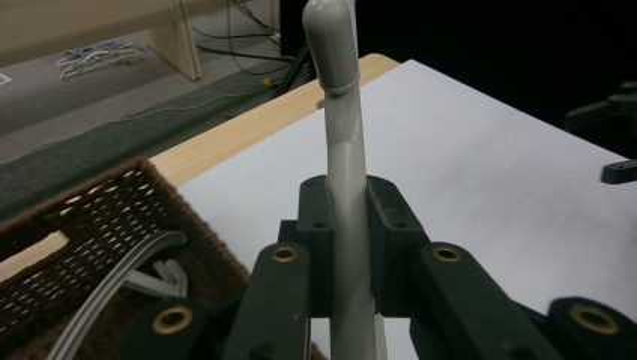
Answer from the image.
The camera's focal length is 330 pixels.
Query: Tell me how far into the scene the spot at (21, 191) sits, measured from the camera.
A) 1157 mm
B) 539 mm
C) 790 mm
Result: A
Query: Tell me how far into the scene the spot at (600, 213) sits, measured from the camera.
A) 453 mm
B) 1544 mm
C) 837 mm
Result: A
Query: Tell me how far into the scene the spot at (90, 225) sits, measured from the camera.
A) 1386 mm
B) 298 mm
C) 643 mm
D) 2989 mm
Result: B
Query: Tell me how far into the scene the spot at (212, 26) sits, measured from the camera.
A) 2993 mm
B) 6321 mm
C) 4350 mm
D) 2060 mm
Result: D
